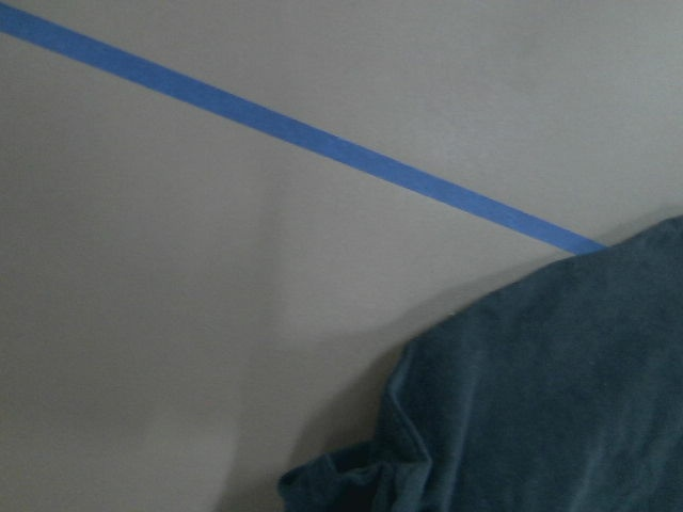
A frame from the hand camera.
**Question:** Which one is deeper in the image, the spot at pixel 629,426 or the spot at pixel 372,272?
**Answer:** spot at pixel 629,426

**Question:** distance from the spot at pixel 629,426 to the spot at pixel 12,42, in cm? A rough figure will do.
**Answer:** 30

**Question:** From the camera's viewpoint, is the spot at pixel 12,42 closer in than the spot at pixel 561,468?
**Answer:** Yes.

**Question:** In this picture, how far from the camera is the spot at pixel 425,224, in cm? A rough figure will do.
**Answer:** 21

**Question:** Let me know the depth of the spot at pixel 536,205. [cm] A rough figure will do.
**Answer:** 23

